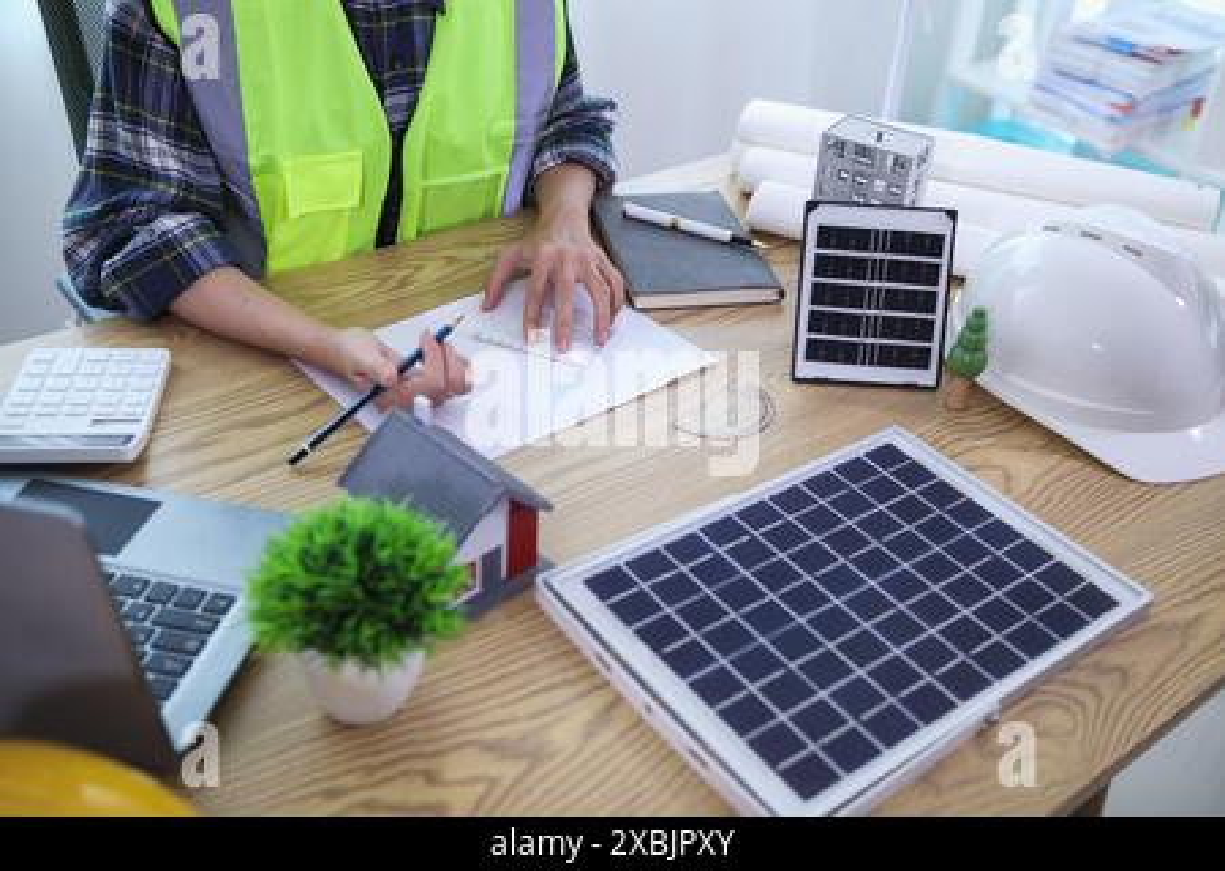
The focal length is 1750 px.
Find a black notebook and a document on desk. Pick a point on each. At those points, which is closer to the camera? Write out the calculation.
Black notebook: at (684, 254), depth ≈ 137.6 cm
Document on desk: at (532, 368), depth ≈ 125.0 cm
Comparison: 125.0 < 137.6
Closer: document on desk
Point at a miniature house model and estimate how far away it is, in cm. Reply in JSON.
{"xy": [455, 502], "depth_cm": 100.7}
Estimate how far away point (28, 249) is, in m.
1.973
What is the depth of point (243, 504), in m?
1.111
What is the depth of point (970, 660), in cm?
101.8
